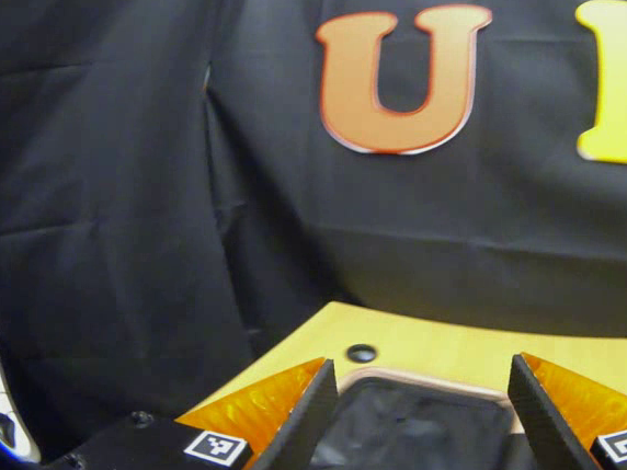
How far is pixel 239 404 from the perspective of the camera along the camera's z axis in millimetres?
110

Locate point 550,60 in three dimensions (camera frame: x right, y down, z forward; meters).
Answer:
(0.306, -0.279, 0.337)

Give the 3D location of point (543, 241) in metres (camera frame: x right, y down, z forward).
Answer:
(0.329, 0.016, 0.424)

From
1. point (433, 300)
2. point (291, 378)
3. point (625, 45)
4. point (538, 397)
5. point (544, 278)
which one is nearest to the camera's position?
point (538, 397)

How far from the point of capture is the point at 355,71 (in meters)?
0.51

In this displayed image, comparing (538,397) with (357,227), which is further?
(357,227)

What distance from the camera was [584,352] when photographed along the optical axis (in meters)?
0.39

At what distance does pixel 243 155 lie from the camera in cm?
64.1

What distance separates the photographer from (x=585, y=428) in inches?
2.45

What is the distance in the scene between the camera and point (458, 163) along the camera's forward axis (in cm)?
46.0

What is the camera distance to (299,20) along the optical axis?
1.745 feet

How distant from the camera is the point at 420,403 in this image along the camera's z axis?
1.086 feet

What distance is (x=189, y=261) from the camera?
0.64m

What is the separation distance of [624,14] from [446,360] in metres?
0.66

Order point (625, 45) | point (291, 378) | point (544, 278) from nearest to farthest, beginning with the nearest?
1. point (291, 378)
2. point (625, 45)
3. point (544, 278)

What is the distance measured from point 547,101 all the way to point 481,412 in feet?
1.51

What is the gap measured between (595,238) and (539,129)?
20.2 centimetres

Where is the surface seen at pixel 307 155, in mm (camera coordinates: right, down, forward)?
(-15, -156, 594)

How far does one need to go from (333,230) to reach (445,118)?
0.943 ft

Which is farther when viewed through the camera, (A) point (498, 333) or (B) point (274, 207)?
(B) point (274, 207)

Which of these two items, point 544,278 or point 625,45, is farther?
point 544,278

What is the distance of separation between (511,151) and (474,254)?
190mm

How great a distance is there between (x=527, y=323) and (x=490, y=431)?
11.59 inches
